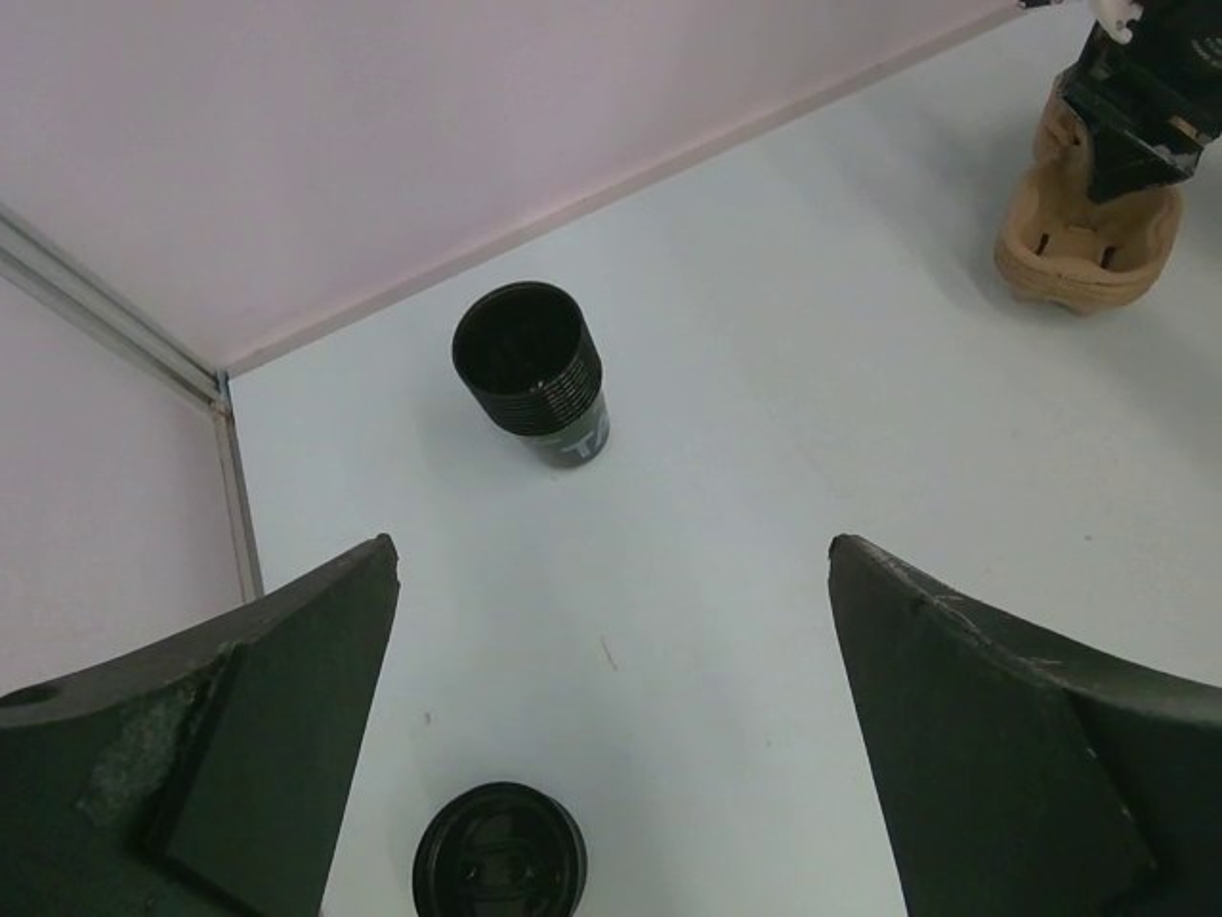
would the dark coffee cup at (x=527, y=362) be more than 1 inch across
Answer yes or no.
Yes.

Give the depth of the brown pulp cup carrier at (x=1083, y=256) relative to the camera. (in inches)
21.7 inches.

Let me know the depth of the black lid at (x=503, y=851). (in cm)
42.6 centimetres.

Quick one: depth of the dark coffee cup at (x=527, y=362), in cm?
54.4 centimetres.

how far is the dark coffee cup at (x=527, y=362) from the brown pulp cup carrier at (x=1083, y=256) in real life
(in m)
0.422 metres.

